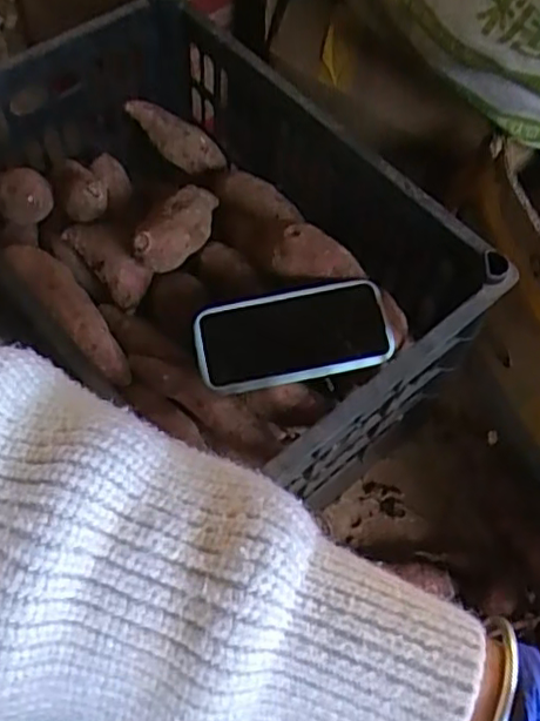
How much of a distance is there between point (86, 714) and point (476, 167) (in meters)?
0.692

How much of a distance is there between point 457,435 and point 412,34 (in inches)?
17.47

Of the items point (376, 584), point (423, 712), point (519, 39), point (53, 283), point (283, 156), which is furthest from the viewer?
point (283, 156)

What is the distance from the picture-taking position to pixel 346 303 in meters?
0.633

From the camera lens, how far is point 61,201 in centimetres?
71.3

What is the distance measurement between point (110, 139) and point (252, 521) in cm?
73.5

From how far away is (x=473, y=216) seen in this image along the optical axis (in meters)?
0.769

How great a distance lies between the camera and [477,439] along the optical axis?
820 mm

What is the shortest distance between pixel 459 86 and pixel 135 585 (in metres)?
0.638

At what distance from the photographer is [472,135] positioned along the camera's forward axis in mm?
741

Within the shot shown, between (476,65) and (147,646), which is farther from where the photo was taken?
(476,65)

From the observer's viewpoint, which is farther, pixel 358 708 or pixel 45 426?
pixel 45 426

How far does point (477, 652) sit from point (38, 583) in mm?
133

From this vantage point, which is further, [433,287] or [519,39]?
[433,287]

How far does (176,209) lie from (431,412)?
398 millimetres

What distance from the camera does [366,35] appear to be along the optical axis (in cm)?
71.7

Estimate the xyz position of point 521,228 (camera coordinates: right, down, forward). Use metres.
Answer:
(0.243, -0.127, 0.667)

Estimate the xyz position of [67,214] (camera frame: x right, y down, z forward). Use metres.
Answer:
(-0.209, -0.151, 0.718)

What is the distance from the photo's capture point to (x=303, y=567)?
0.720 feet

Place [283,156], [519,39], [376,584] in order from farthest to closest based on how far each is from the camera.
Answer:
[283,156] → [519,39] → [376,584]

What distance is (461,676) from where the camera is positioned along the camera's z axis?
204 mm

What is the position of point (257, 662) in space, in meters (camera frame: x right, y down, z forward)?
(-0.004, 0.090, 0.206)

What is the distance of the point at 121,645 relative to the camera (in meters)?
0.214
